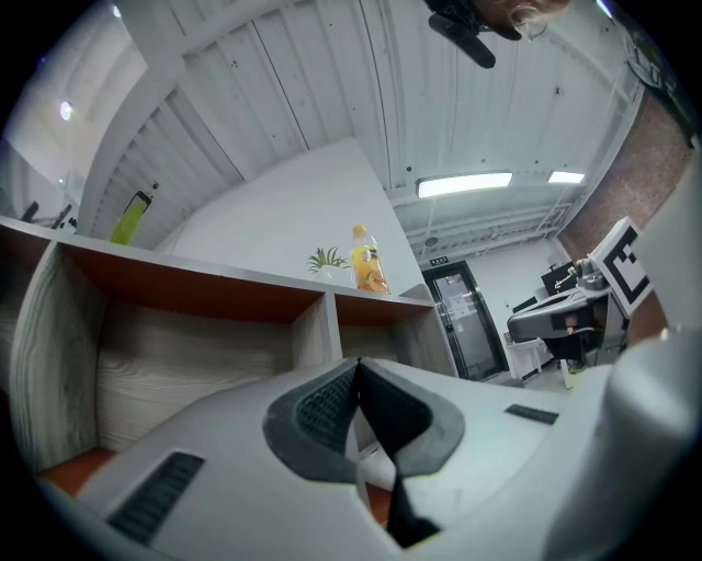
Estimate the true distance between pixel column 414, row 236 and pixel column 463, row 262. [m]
1.74 m.
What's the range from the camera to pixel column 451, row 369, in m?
0.27 m.
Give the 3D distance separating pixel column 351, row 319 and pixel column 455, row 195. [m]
2.55 m.
